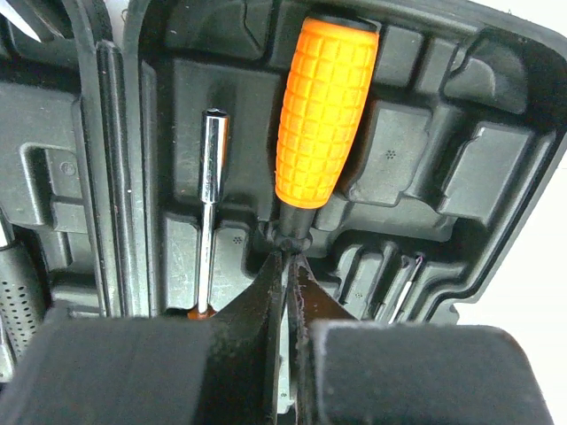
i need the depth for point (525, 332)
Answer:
19.6cm
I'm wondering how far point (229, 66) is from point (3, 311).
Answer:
12.6cm
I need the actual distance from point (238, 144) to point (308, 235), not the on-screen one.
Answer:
4.2cm
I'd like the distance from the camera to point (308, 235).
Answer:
12.8cm
